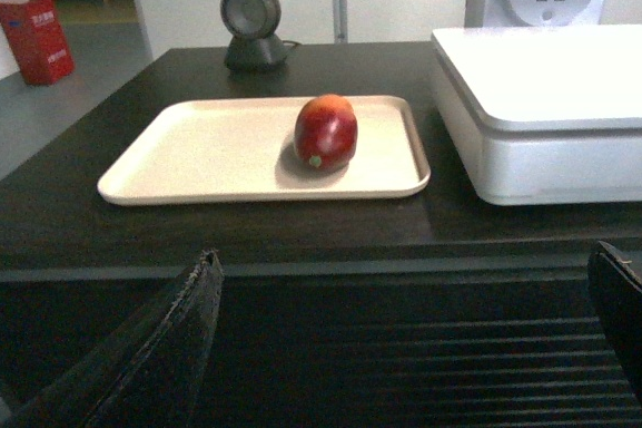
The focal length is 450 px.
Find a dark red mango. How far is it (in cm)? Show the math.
Position in the image: (326, 132)
Endpoints: (294, 132), (357, 132)
Apparent span = 357 - 294 = 63 px
Real span ≈ 6.0 cm
Distance from the camera = focal length × real span / apparent span = 450 × 6.0 / 63 = 42.9 cm
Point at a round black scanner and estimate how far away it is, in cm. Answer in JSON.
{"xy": [254, 26], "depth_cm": 70.1}
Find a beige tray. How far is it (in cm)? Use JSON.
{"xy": [197, 155], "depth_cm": 47.4}
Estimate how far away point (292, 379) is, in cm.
39.3
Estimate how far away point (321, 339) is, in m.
0.373
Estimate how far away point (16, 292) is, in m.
0.347
